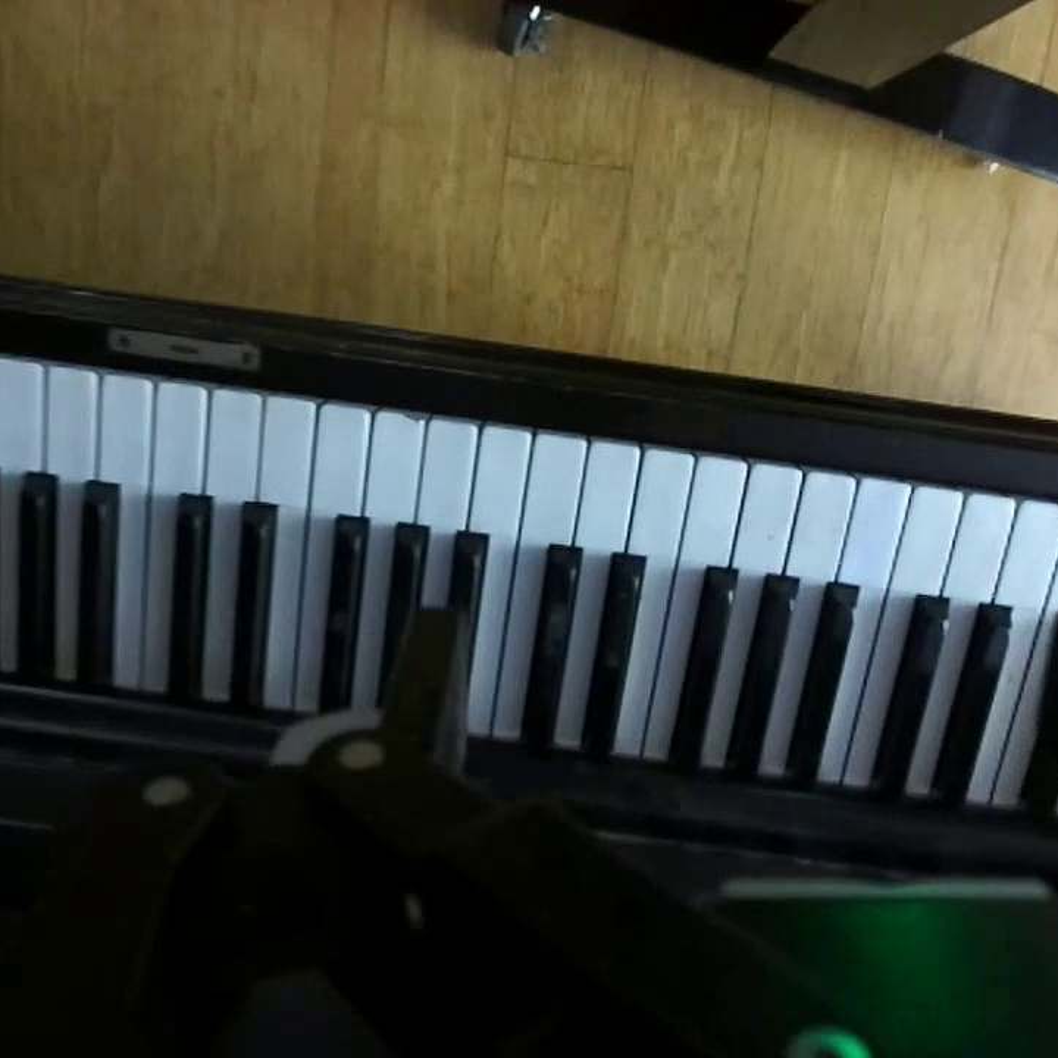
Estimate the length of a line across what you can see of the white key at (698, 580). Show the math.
True size: about 14.3 cm
Endpoints: (663, 758), (723, 458)
Size in pixels = sqrt((723 - 663)^2 + (758 - 458)^2) = 306 px
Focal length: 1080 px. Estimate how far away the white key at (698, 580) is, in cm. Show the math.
Depth = focal length * true size / size in pixels = 1080 * 14.3 / 306 = 50.5 cm
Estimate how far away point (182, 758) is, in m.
0.47
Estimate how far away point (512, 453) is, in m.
0.47
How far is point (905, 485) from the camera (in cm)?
46.6
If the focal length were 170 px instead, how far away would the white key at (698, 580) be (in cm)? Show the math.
Depth = focal length * true size / size in pixels = 170 * 14.3 / 306 = 7.9 cm
